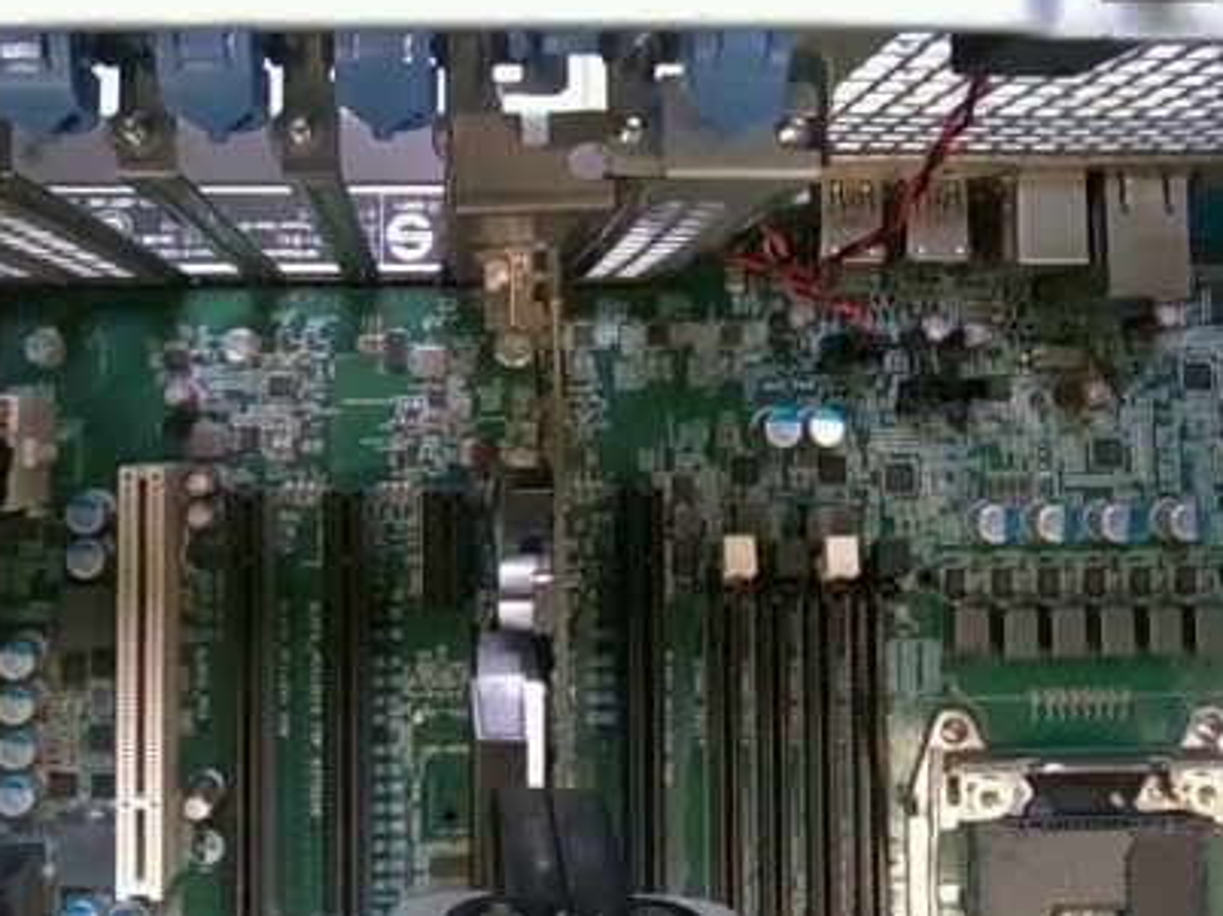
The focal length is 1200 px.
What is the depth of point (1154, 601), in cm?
25.6
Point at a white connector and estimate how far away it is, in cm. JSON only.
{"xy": [138, 674], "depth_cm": 24.2}
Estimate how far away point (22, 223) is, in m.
0.182
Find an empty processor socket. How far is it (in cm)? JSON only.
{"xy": [1081, 865], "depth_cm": 25.1}
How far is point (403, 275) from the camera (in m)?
0.254
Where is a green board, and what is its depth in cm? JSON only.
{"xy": [305, 378], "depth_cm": 25.8}
